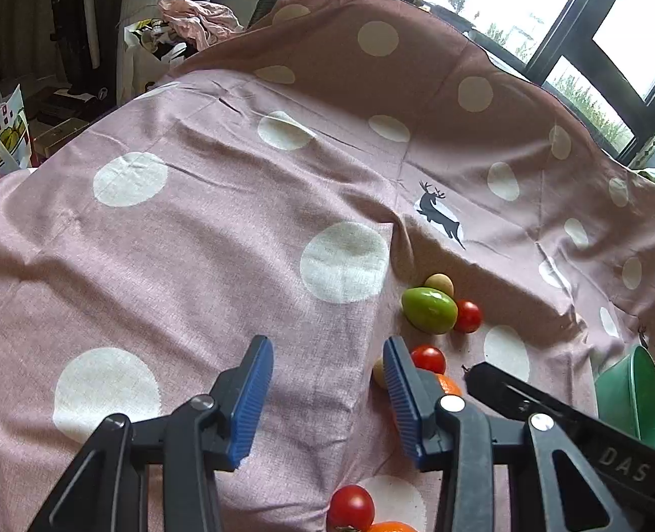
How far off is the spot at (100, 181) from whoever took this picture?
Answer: Around 202 mm.
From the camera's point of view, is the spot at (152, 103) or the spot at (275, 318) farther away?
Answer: I'd go with the spot at (152, 103).
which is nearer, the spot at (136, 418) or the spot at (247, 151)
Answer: I'd say the spot at (136, 418).
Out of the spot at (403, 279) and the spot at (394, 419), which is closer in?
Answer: It looks like the spot at (394, 419) is nearer.
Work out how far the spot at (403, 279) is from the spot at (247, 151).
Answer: I'd say 183 mm.
